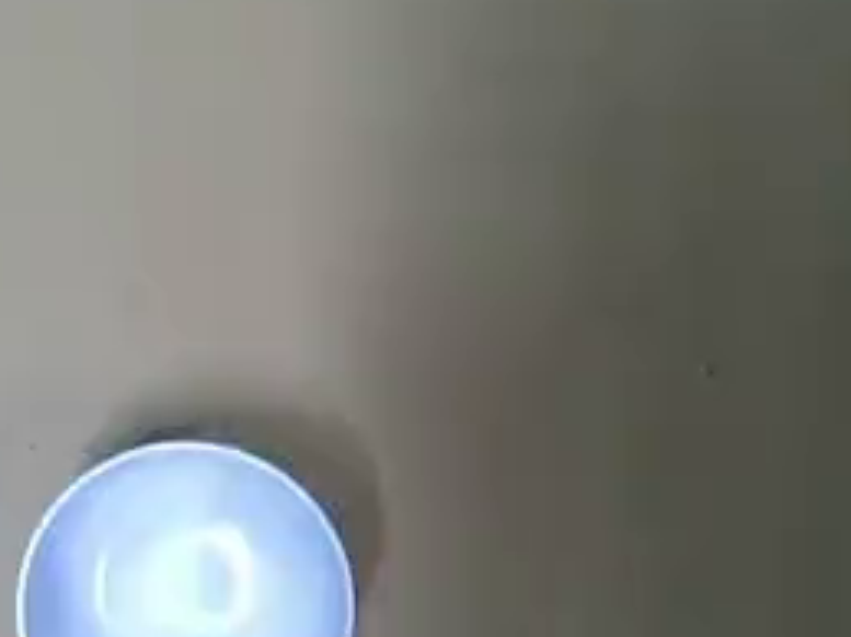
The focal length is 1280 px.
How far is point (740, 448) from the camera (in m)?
0.577
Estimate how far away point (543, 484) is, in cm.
57.6
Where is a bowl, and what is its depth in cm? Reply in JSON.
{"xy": [185, 609], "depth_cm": 56.7}
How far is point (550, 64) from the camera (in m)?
0.561
